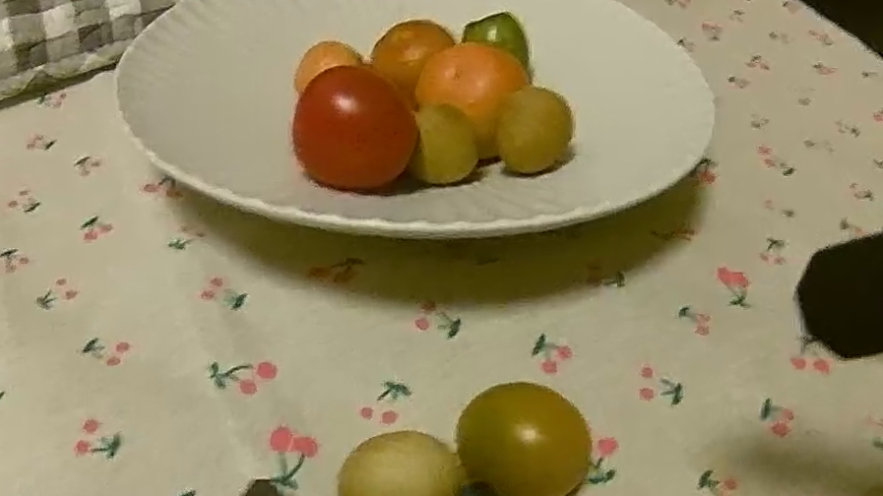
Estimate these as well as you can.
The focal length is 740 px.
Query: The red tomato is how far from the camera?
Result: 20.6 centimeters
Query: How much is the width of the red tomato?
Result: 3.7 centimeters
